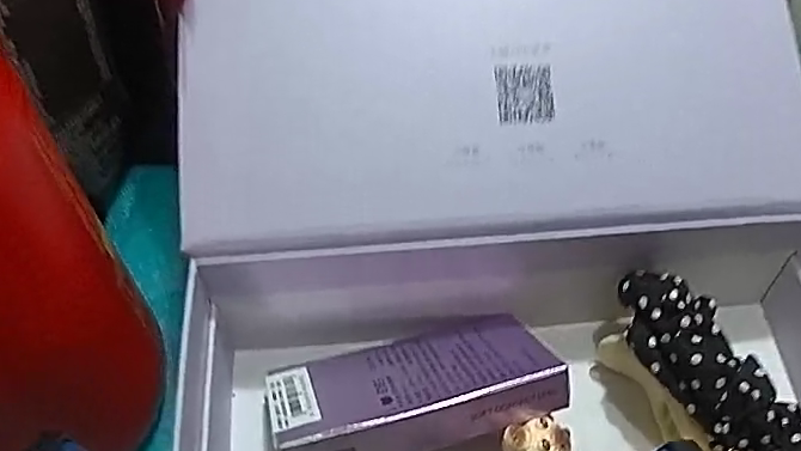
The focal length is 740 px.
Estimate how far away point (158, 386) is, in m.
0.248
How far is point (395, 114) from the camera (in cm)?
22.9
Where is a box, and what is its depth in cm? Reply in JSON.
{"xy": [485, 44], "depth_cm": 23.1}
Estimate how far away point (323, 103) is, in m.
0.230
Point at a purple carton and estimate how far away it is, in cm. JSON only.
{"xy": [413, 396], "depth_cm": 21.4}
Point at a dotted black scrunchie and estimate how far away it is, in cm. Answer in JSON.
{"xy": [678, 342], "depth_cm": 21.4}
